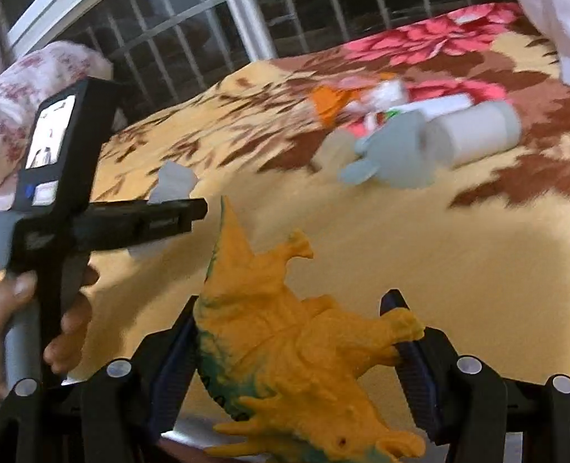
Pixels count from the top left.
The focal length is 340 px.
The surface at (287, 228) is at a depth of 10 in.
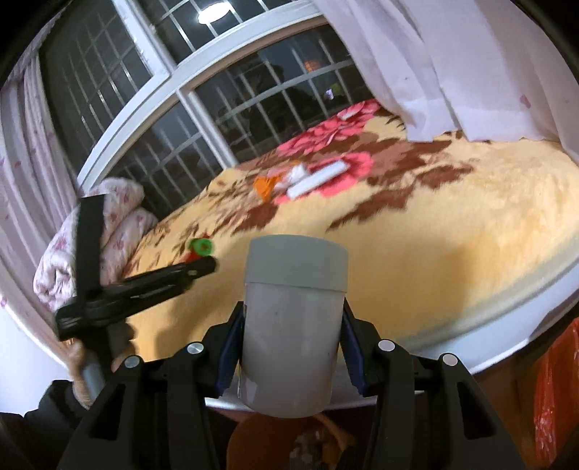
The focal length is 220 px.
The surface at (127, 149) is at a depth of 28 in.
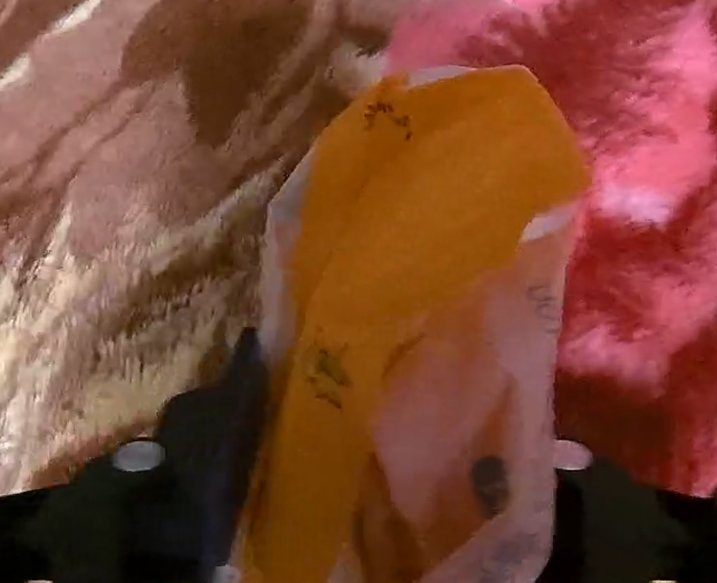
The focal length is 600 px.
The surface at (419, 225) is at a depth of 3 in.
